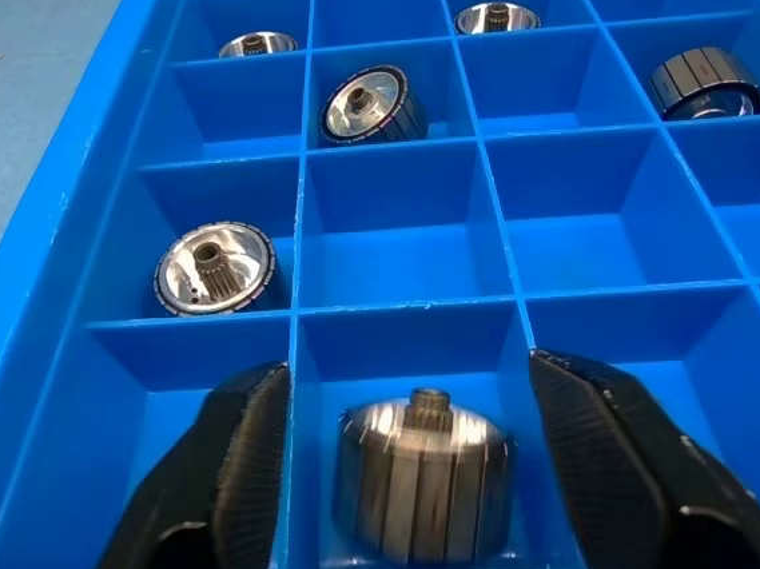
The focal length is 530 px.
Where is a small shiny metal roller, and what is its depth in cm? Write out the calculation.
Location: (425, 477)
Opposite edges: (419, 567), (430, 387)
Size in pixels = sqrt((430 - 419)^2 + (567 - 387)^2) = 180 px
True size ≈ 3.6 cm
Distance from the camera = focal length * true size / size in pixels = 530 * 3.6 / 180 = 10.6 cm
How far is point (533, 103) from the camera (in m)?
0.203
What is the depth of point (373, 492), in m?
0.109
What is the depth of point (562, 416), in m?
0.090
